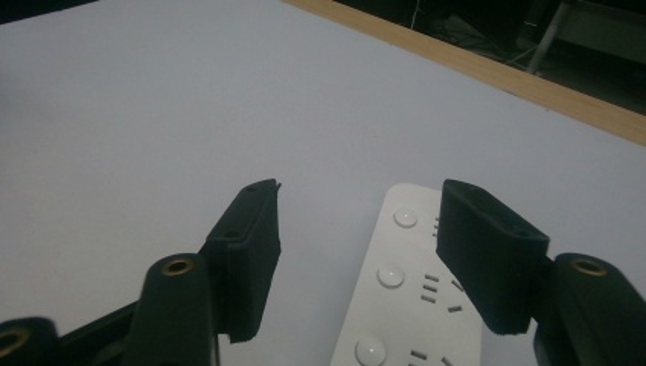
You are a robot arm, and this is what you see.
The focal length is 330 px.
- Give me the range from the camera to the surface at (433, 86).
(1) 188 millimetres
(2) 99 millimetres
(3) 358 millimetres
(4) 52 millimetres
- (3) 358 millimetres
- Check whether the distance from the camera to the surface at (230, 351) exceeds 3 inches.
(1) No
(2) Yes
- (2) Yes
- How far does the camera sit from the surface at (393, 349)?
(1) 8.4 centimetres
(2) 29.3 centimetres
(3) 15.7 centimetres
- (3) 15.7 centimetres
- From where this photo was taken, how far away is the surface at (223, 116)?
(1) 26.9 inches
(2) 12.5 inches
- (2) 12.5 inches
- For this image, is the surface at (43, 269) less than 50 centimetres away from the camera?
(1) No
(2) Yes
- (2) Yes
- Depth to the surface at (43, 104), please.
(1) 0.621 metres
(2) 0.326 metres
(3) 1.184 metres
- (2) 0.326 metres
